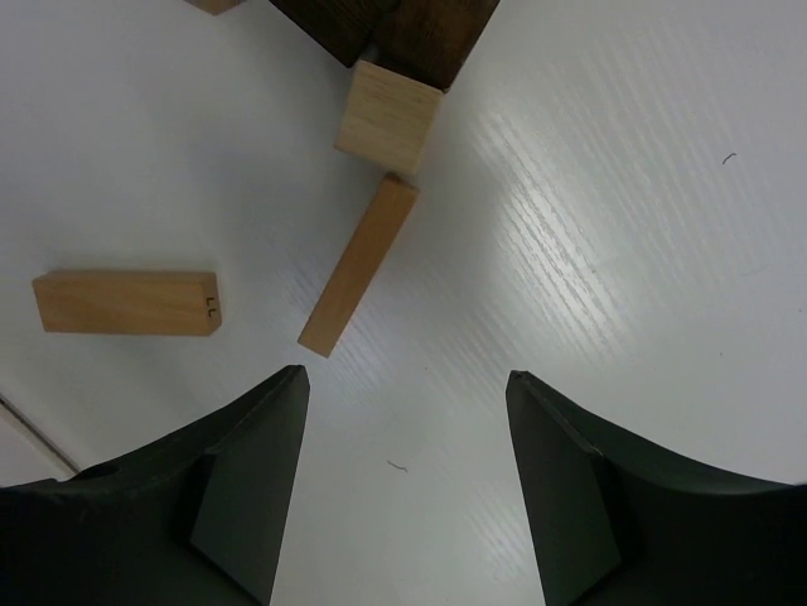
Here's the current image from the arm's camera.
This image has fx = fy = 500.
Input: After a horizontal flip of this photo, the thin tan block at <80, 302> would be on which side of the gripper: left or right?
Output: Right
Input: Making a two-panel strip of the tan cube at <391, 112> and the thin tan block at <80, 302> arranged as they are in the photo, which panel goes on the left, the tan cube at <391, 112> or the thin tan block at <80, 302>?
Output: The thin tan block
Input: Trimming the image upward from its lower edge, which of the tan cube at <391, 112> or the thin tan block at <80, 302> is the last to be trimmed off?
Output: The tan cube
